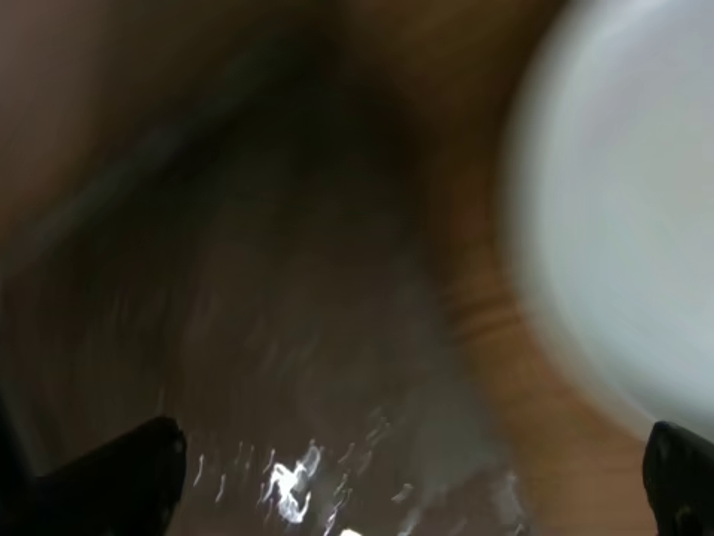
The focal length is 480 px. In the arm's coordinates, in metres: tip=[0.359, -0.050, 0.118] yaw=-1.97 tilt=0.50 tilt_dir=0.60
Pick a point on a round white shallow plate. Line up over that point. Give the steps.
Round white shallow plate: at (702, 166)
Going straight down, the gripper lands at: (536, 303)
Gap right in the image: about 0.058 m
Gap up in the image: about 0.058 m
Image right, in the arm's axes = (cos(yaw), sin(yaw)) = (cos(-1.97), sin(-1.97)) = (-0.389, -0.921)
Image up, in the arm's axes = (-sin(yaw), cos(yaw)) = (0.921, -0.389)
Move = gap right * image right + gap up * image up = 0.058 * (-0.389, -0.921) + 0.058 * (0.921, -0.389) = (0.031, -0.076) m
New position = tip + move = (0.359, -0.050) + (0.031, -0.076) = (0.390, -0.126) m
Distance to move = sqrt(0.031^2 + (-0.076)^2) = 0.082 m
Already lined up (within 0.02 m)? 0.082 >= 0.02, so no
